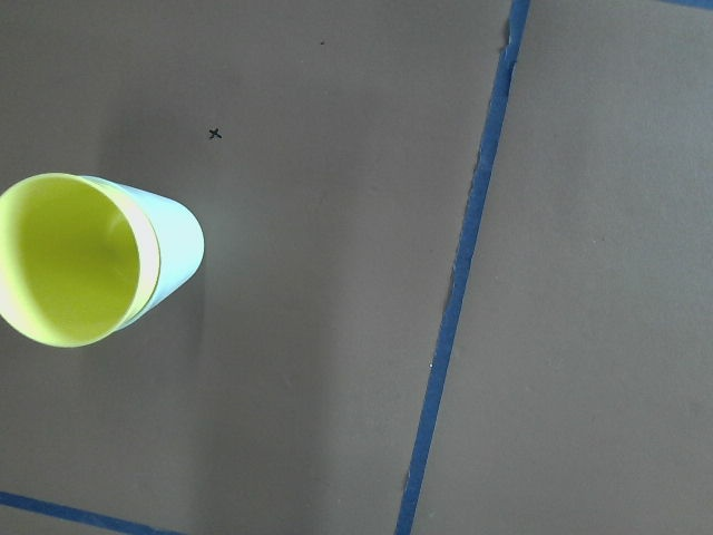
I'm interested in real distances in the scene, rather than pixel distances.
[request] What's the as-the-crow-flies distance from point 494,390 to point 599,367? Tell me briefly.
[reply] Close to 6.6 cm.
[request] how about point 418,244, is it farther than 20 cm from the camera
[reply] yes
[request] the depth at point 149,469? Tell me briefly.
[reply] The camera is 34.5 cm from point 149,469.
